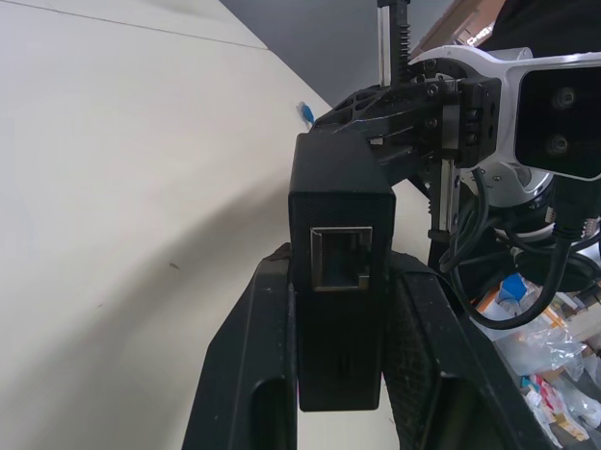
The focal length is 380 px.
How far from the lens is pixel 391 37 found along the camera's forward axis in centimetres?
16.1

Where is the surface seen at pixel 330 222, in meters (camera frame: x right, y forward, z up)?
(0.006, 0.073, 0.000)

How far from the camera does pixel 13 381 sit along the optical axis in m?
0.121

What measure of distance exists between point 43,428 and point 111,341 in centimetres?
3.6

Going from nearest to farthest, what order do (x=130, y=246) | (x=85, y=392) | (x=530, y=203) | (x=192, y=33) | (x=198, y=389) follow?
(x=198, y=389) → (x=85, y=392) → (x=130, y=246) → (x=530, y=203) → (x=192, y=33)

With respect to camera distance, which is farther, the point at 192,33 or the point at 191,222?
the point at 192,33

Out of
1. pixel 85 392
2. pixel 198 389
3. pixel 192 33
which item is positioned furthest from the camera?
pixel 192 33

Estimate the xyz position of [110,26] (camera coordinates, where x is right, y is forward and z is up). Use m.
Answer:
(-0.158, 0.314, 0.166)

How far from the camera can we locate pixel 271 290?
0.254 feet

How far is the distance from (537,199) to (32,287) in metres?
0.307

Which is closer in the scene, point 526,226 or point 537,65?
point 537,65

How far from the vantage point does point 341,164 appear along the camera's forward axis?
84 mm

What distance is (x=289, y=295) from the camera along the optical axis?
0.248 ft

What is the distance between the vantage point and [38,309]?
5.49 inches

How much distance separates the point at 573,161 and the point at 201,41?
397 mm

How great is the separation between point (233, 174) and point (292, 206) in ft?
0.720

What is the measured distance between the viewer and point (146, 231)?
0.651 feet

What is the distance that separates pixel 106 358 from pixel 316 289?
0.108m

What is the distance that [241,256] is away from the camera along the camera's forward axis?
0.763 ft

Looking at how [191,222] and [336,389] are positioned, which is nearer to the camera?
[336,389]

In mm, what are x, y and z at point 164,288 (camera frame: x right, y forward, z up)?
(-65, 182, -31)

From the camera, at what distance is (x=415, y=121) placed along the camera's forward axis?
0.474 feet

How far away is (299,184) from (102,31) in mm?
312
